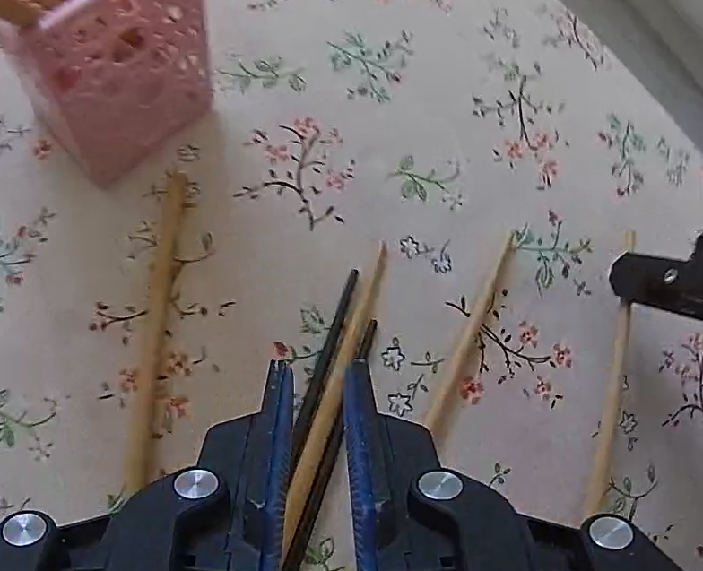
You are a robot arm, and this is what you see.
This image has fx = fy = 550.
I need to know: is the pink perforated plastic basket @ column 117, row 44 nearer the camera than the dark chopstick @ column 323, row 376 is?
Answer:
Yes.
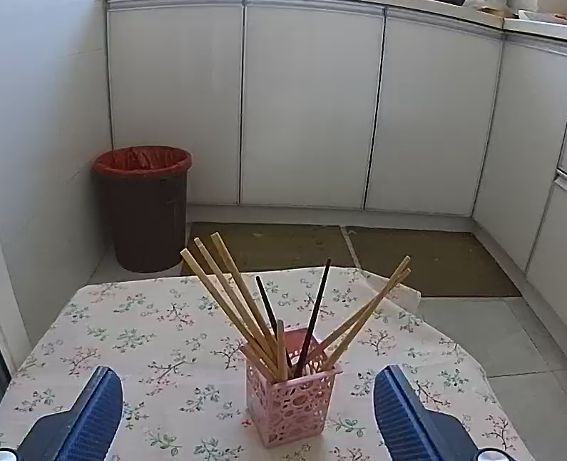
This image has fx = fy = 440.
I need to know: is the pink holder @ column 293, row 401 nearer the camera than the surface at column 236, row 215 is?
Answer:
Yes.
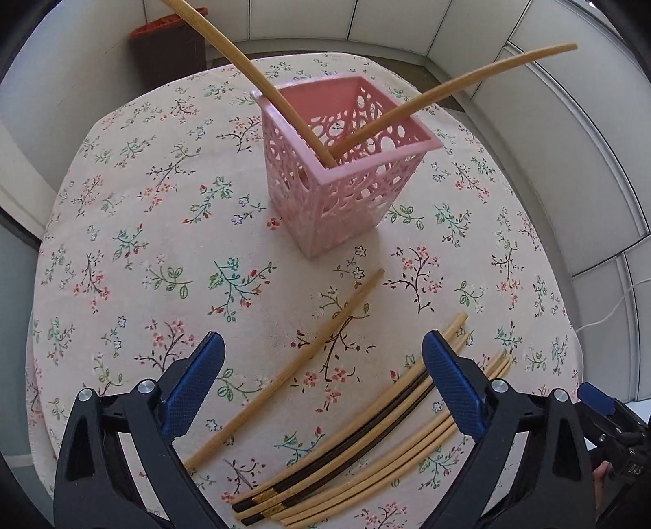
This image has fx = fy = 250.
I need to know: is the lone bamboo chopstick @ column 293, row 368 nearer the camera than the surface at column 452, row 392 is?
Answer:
No.
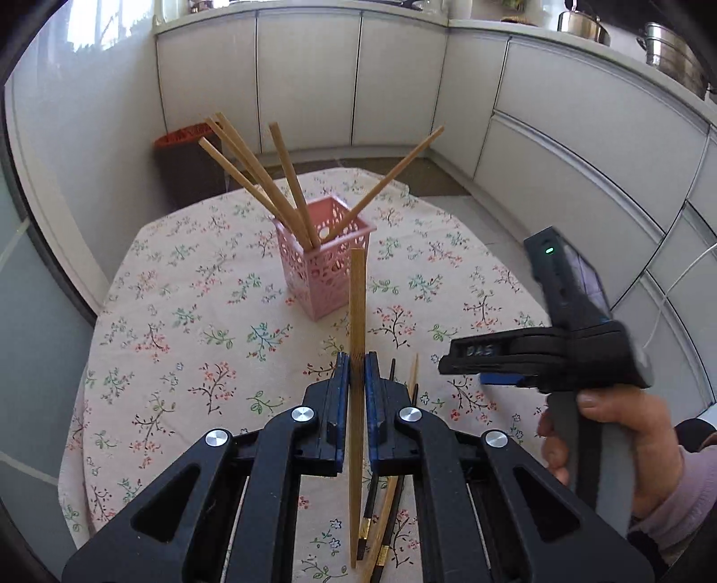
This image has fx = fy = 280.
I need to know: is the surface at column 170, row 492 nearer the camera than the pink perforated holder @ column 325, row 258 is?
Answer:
Yes.
